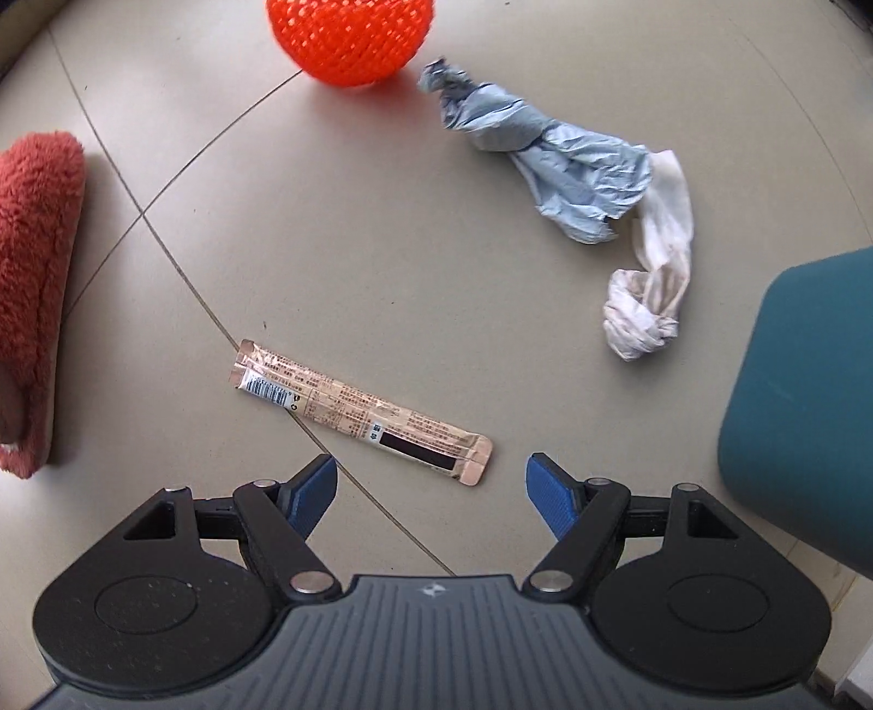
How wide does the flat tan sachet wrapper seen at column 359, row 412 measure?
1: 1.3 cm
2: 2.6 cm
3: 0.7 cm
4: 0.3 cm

2: 2.6 cm

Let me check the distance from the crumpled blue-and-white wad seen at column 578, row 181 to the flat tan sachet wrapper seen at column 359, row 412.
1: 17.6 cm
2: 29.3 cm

1: 17.6 cm

